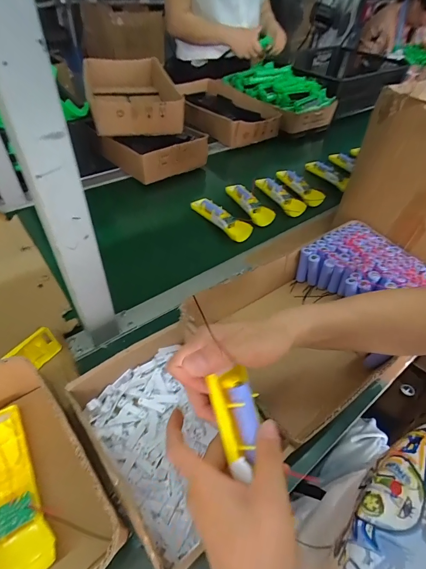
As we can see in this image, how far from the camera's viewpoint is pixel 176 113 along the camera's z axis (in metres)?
0.71

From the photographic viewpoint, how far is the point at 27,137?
25.3 cm

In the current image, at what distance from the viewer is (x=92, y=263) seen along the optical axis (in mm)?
368

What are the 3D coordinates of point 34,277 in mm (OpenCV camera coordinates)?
(-313, -12, 548)

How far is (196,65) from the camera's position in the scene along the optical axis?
3.439ft

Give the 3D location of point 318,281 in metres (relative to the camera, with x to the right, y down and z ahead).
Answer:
(0.190, -0.006, 0.565)

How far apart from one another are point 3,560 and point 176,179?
0.72 metres

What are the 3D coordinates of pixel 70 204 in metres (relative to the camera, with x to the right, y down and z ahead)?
(-0.139, -0.078, 0.305)

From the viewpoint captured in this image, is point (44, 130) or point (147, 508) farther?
point (147, 508)

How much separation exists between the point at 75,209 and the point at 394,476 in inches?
13.95

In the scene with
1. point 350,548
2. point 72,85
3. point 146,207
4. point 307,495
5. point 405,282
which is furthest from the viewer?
point 72,85

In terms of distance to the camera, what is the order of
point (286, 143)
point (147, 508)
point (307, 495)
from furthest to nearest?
point (286, 143), point (307, 495), point (147, 508)

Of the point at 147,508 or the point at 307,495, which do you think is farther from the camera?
the point at 307,495

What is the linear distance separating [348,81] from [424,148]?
631 millimetres

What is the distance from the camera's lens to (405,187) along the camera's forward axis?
0.52m

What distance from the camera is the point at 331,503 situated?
0.35m

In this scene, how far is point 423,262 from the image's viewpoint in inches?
21.05

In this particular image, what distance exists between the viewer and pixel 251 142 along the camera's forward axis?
917 mm

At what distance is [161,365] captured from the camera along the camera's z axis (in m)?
0.43

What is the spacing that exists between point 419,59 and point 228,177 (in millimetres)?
918

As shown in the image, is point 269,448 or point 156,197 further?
point 156,197

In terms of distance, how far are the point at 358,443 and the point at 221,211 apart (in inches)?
20.04

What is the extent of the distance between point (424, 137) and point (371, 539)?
53.0 cm
